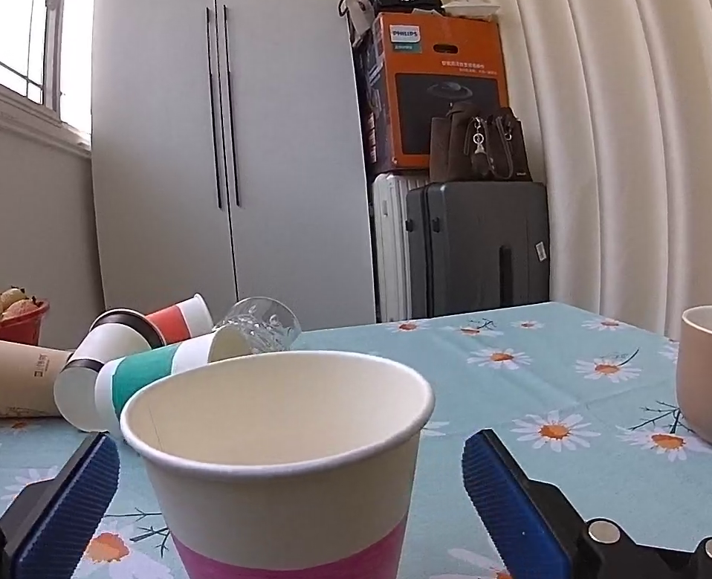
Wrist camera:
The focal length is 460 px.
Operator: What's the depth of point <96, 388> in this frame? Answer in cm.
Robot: 25.4 centimetres.
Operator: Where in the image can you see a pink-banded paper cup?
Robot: <285, 522>
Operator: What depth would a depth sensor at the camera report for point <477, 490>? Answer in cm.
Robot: 10.6 centimetres.
